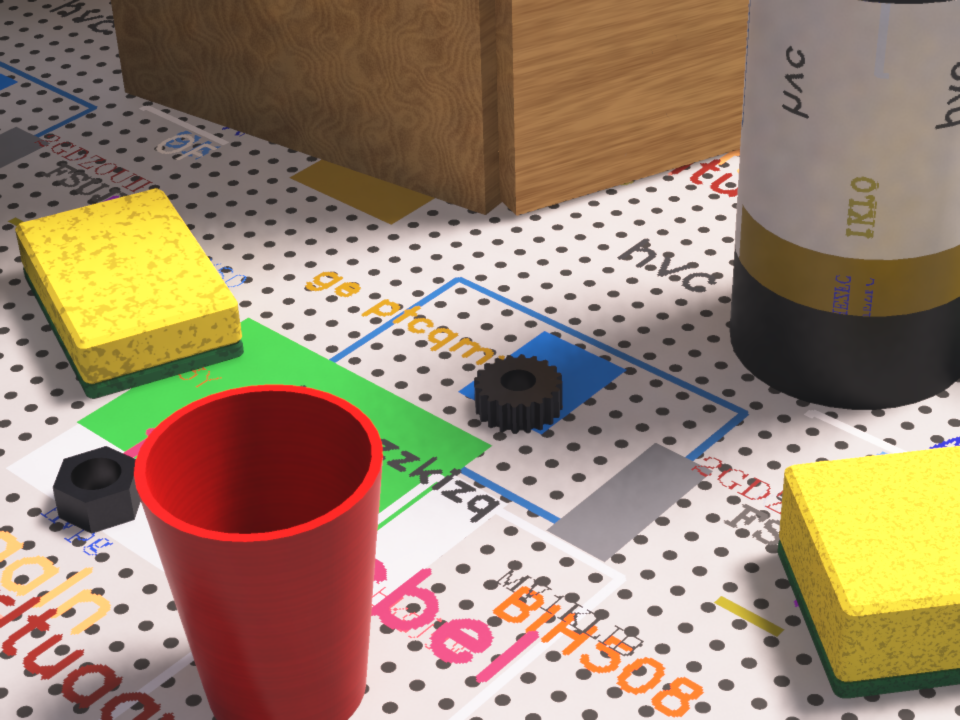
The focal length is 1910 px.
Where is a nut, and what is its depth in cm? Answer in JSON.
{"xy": [97, 489], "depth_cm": 62.5}
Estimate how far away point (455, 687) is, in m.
0.567
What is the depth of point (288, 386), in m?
0.544
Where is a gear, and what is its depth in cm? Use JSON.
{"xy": [518, 393], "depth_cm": 66.3}
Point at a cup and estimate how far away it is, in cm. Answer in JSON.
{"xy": [275, 587], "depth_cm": 50.4}
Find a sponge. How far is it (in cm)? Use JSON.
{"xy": [129, 292], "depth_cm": 69.7}
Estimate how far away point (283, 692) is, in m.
0.534
